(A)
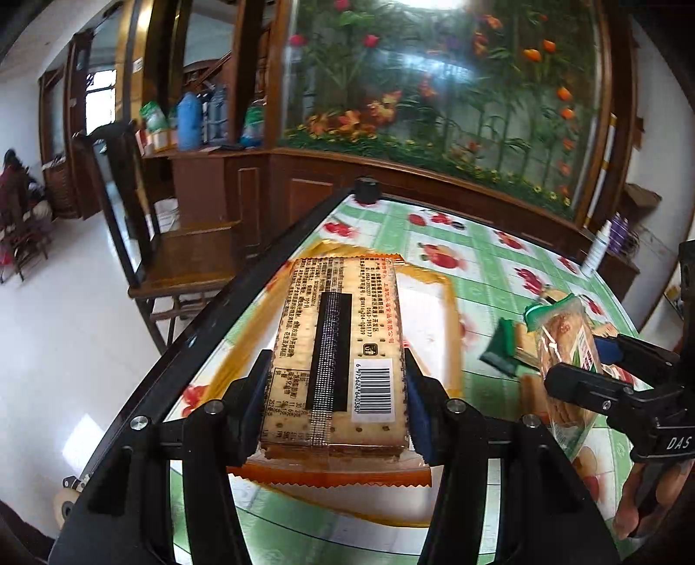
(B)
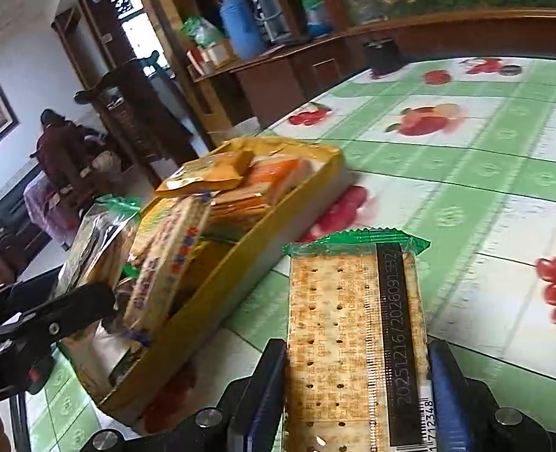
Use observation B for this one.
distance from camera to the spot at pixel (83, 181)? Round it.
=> ~114 inches.
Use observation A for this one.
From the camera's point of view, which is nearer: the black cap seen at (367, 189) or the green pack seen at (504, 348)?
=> The green pack.
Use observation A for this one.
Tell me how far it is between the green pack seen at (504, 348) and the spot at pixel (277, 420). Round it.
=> ~12 inches.
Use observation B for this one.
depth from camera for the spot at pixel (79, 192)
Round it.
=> ~115 inches.
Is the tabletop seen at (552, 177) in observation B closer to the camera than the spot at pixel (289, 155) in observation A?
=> Yes.
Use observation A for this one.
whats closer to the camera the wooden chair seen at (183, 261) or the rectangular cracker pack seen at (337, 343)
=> The rectangular cracker pack.
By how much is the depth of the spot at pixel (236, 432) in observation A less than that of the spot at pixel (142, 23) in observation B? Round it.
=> 166 inches.
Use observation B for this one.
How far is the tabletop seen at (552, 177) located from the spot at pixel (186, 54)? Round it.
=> ~87 inches.
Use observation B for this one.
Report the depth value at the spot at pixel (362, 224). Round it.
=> ~11 inches.
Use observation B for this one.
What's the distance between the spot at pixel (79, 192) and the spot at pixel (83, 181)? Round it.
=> ~4 inches.
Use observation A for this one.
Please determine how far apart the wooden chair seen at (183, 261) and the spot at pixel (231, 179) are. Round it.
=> ~26 inches.
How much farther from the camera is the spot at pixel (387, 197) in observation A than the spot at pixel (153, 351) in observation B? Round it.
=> 17 inches.
